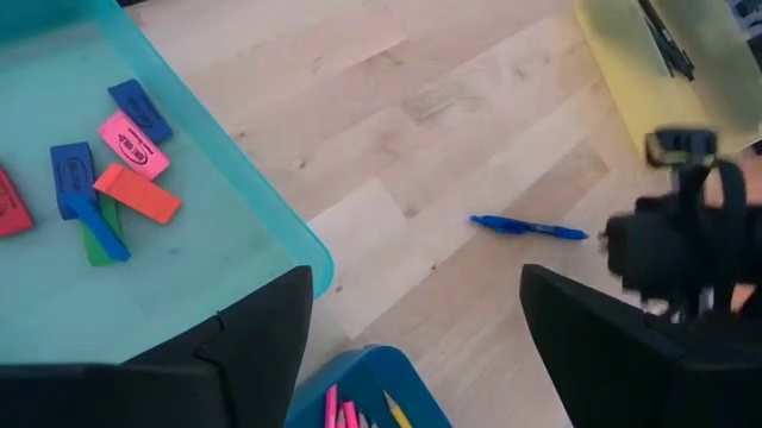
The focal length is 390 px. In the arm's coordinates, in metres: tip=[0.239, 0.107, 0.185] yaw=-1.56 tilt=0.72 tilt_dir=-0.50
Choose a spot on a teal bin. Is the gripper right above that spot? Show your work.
Teal bin: pixel (256, 201)
Spot straight below the gripper: (295, 306)
Gap right in the picture ≈ -0.034 m
Gap up in the picture ≈ 0.074 m
Picture right, in the arm's axes = (cos(yaw), sin(yaw)) = (cos(-1.56), sin(-1.56)) = (0.011, -1.000)
Picture up, in the arm's axes = (-sin(yaw), cos(yaw)) = (1.000, 0.011)
Move = gap right × picture right + gap up × picture up = -0.034 × (0.011, -1.000) + 0.074 × (1.000, 0.011) = (0.074, 0.035) m
Target = tip + move = (0.239, 0.107) + (0.074, 0.035) = (0.313, 0.142) m
Length of the move = √(0.074² + 0.035²) = 0.082 m
Lined up (within 0.02 m)? 0.082 ≥ 0.02, so no
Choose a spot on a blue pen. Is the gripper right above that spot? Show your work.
Blue pen: pixel (526, 227)
Spot straight below the gripper: (295, 306)
Gap right in the picture ≈ 0.217 m
Gap up in the picture ≈ 0.079 m
Picture right, in the arm's axes = (cos(yaw), sin(yaw)) = (cos(-1.56), sin(-1.56)) = (0.011, -1.000)
Picture up, in the arm's axes = (-sin(yaw), cos(yaw)) = (1.000, 0.011)
Move = gap right × picture right + gap up × picture up = 0.217 × (0.011, -1.000) + 0.079 × (1.000, 0.011) = (0.081, -0.216) m
Target = tip + move = (0.239, 0.107) + (0.081, -0.216) = (0.320, -0.109) m
Length of the move = √(0.081² + (-0.216)²) = 0.231 m
Lined up (within 0.02 m)? 0.231 ≥ 0.02, so no
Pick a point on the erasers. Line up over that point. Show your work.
Erasers: pixel (102, 180)
Spot straight below the gripper: (295, 306)
Gap right in the picture ≈ -0.128 m
Gap up in the picture ≈ 0.074 m
Picture right, in the arm's axes = (cos(yaw), sin(yaw)) = (cos(-1.56), sin(-1.56)) = (0.011, -1.000)
Picture up, in the arm's axes = (-sin(yaw), cos(yaw)) = (1.000, 0.011)
Move = gap right × picture right + gap up × picture up = -0.128 × (0.011, -1.000) + 0.074 × (1.000, 0.011) = (0.073, 0.129) m
Target = tip + move = (0.239, 0.107) + (0.073, 0.129) = (0.312, 0.236) m
Length of the move = √(0.073² + 0.129²) = 0.148 m
Lined up to begin with (within 0.02 m)? 0.148 ≥ 0.02, so no
